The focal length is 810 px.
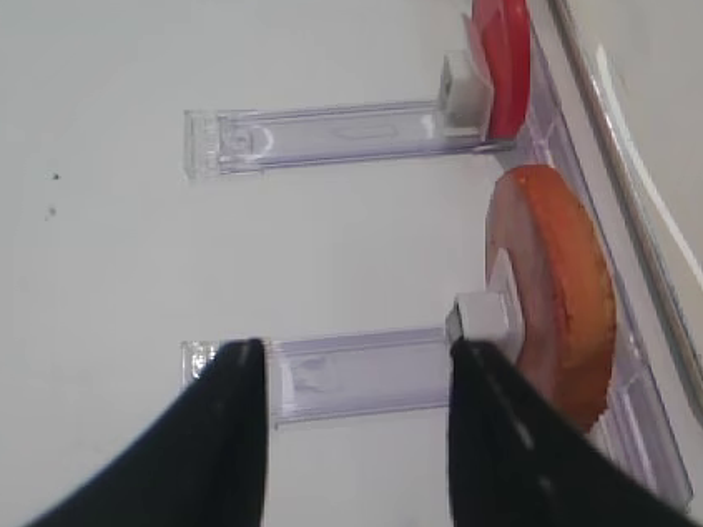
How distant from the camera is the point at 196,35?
0.430 m

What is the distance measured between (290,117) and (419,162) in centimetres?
7.0

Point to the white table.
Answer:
(17, 157)

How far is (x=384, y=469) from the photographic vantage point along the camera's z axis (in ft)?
1.035

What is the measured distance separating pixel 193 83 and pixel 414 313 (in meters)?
0.171

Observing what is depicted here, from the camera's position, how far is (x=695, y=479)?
1.000 feet

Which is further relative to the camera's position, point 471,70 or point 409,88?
point 409,88

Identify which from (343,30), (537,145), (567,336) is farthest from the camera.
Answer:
(343,30)

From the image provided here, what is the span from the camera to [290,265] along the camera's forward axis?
1.184ft

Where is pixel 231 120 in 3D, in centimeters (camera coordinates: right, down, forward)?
(-6.0, -7.1, 40.2)

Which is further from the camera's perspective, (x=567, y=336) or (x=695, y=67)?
(x=695, y=67)

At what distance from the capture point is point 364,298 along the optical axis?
1.152ft

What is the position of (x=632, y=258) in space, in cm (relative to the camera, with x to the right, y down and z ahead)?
(11.9, -0.2, 34.8)

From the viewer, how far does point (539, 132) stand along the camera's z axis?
1.247 feet

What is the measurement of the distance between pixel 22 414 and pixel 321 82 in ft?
0.679

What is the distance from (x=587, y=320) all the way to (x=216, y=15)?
11.41 inches

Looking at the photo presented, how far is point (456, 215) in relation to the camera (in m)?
0.370

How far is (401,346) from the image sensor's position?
1.112ft
